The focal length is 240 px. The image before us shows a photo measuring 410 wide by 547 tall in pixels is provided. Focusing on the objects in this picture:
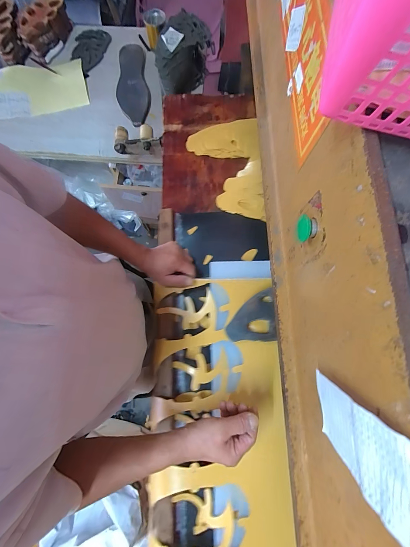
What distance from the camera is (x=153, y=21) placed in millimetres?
896

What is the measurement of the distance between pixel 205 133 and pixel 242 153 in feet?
0.405

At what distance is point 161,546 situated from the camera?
1.512 ft

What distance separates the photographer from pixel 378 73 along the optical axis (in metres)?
0.188

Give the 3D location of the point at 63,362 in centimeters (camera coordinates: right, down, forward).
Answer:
(-15.4, 9.8, 26.2)

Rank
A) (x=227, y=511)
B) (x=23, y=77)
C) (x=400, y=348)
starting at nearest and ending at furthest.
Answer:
1. (x=400, y=348)
2. (x=227, y=511)
3. (x=23, y=77)

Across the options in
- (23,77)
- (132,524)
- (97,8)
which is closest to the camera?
(132,524)

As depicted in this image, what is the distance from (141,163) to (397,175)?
0.784 meters

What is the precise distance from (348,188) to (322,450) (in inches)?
14.55

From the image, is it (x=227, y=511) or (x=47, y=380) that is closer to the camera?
(x=47, y=380)

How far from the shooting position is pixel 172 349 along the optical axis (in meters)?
0.532

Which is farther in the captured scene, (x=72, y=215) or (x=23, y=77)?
(x=23, y=77)

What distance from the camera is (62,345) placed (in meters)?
0.260

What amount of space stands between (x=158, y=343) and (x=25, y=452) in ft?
1.095

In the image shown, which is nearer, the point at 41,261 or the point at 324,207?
the point at 41,261

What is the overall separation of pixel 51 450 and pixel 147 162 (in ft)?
2.728

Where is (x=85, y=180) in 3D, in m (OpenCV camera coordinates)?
(-0.614, -0.473, 1.245)

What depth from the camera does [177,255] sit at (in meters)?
0.542

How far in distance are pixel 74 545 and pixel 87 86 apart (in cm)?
165.7

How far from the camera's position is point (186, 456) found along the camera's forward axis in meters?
0.380

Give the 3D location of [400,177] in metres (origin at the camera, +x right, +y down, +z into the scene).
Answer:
(0.205, -0.101, 0.262)

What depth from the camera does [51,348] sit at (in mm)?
245

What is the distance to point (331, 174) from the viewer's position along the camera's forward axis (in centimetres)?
31.1
